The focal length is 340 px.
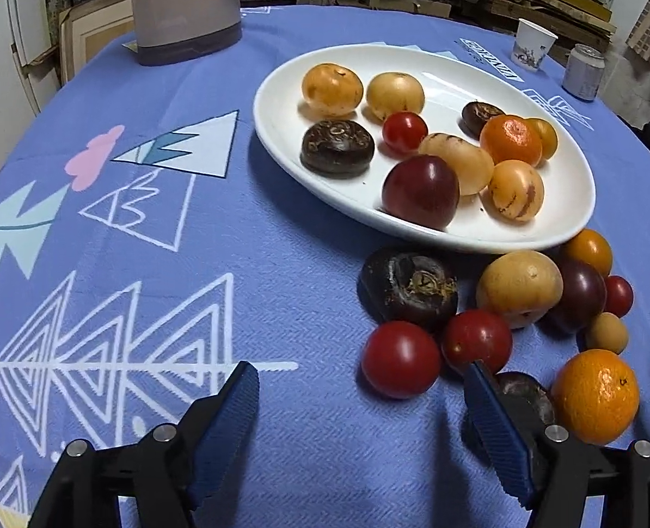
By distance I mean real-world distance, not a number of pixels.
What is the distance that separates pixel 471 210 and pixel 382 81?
11.7 cm

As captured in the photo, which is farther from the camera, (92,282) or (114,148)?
(114,148)

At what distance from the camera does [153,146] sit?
231mm

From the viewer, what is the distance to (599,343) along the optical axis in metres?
0.131

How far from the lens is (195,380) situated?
0.437 ft

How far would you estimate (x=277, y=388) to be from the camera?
133 mm

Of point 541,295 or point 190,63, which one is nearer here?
point 541,295

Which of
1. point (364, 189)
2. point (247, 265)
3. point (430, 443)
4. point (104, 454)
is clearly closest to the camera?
point (104, 454)

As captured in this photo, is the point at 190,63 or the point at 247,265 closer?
the point at 247,265

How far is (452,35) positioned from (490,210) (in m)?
0.485

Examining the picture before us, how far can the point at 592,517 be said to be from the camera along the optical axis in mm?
87

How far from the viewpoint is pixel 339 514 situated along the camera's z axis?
0.103 meters

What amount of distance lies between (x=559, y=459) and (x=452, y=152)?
0.157m

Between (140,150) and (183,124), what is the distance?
1.71 inches

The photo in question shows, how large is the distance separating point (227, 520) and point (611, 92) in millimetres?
2004

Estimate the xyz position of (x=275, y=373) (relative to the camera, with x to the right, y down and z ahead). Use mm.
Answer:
(-22, 46, 137)

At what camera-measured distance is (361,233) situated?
184 millimetres

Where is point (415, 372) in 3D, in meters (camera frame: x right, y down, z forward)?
(0.033, 0.041, 0.117)

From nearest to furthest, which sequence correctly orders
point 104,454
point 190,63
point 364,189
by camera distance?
point 104,454 < point 364,189 < point 190,63

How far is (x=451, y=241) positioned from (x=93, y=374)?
181mm

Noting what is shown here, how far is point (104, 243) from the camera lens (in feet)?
0.573

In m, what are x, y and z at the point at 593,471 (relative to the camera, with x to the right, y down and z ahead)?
(0.065, 0.052, 0.051)

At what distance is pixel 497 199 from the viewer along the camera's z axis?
0.181 metres
